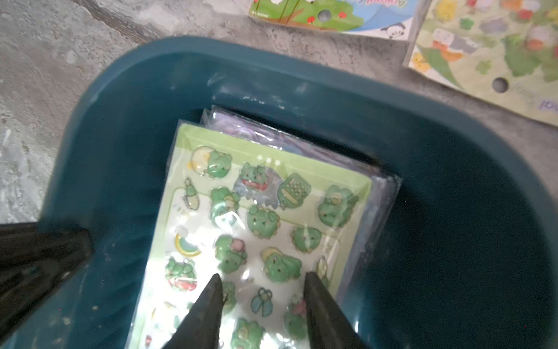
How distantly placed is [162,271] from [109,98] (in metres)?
0.081

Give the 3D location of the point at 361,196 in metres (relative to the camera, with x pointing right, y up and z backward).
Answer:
(0.038, -0.009, -0.095)

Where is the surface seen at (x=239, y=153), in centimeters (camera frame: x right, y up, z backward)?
(-2.0, 1.0, -9.7)

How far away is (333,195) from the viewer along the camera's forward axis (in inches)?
3.75

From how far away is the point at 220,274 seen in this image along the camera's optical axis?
0.100m

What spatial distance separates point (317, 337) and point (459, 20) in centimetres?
16.6

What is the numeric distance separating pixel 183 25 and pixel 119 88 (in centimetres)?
9.3

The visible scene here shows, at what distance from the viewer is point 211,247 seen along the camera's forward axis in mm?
100

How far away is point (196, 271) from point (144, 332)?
4.5cm

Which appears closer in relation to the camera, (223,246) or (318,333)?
(318,333)

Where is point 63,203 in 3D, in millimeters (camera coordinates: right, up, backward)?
(-86, -11, -74)

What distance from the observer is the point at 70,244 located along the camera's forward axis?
0.077 m

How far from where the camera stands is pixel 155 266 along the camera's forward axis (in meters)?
0.102

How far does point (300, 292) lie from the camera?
0.322 ft

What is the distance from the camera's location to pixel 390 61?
0.395 feet

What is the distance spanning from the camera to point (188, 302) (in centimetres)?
10.1

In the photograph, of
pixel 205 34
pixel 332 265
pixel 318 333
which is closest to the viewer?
pixel 318 333

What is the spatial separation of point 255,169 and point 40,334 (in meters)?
0.113

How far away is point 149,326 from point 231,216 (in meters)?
0.073

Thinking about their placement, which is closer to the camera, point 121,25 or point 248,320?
point 248,320

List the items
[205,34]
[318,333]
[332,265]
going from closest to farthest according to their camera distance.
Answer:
[318,333]
[332,265]
[205,34]

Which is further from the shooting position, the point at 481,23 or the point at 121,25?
the point at 121,25

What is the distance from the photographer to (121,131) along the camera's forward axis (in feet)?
0.274
